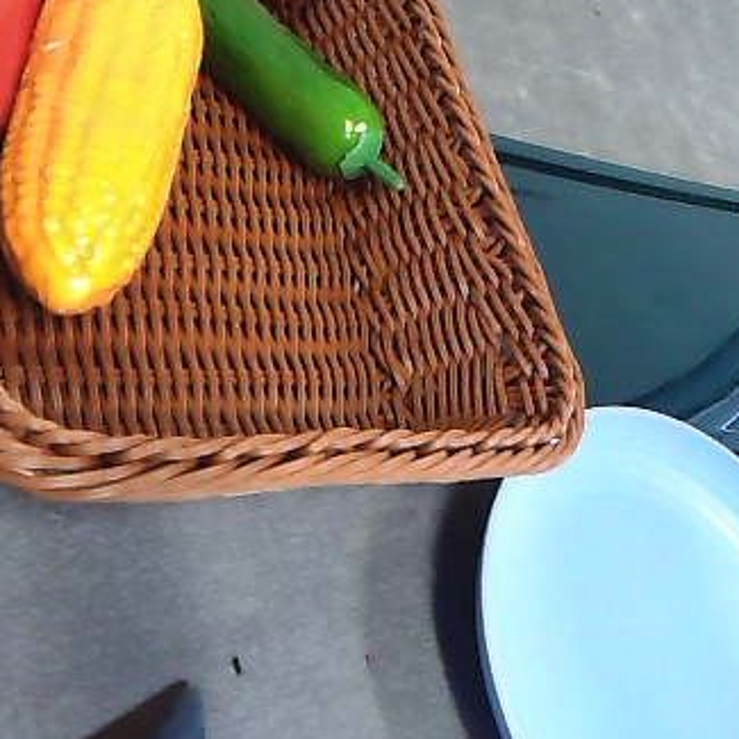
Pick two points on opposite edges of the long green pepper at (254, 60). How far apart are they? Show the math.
Real size ≈ 3.0 cm
Edges: (227, 88), (287, 28)
Size in pixels = √((287 - 227)² + (88 - 28)²) = 85 px
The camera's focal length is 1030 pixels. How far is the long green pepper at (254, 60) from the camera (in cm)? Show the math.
Depth = focal length × real size / size in pixels = 1030 × 3.0 / 85 = 36.4 cm
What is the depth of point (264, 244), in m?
0.36
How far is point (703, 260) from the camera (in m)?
0.55
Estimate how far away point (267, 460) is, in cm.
25.9
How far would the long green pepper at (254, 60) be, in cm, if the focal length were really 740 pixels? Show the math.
Depth = focal length × real size / size in pixels = 740 × 3.0 / 85 = 26.1 cm
